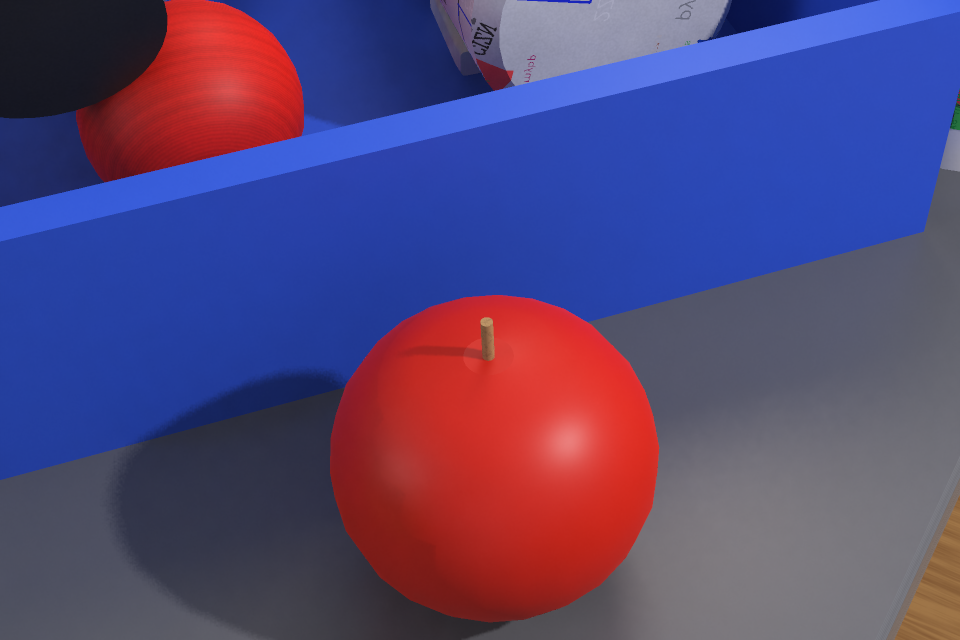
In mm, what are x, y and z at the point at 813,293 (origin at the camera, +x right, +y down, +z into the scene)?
(90, -7, 394)

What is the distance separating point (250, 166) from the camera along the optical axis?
0.324 metres

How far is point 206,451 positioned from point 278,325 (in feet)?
0.127

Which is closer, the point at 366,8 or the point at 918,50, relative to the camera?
the point at 918,50

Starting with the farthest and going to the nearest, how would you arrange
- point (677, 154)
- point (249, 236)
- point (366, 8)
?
point (366, 8), point (677, 154), point (249, 236)

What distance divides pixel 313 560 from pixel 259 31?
14.5cm

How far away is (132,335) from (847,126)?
0.184 metres

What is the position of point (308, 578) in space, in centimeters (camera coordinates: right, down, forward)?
(-4.0, 6.0, 33.8)

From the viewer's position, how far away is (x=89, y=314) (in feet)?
1.092

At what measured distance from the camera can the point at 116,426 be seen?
36.1 cm

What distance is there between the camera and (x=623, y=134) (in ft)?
1.135

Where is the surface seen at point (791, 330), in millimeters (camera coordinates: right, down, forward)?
(82, 3, 385)

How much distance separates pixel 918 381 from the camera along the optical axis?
371mm

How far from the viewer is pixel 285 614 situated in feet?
1.089

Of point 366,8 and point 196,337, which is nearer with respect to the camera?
point 196,337

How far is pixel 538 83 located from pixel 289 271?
7.3 cm

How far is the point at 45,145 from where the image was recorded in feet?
1.460

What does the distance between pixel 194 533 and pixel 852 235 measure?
0.632ft

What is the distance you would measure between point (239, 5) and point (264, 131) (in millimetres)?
122

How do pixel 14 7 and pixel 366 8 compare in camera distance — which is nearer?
pixel 14 7

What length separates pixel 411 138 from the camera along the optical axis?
1.077 ft

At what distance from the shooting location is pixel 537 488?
285 mm

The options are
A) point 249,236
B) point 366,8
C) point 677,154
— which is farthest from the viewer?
point 366,8
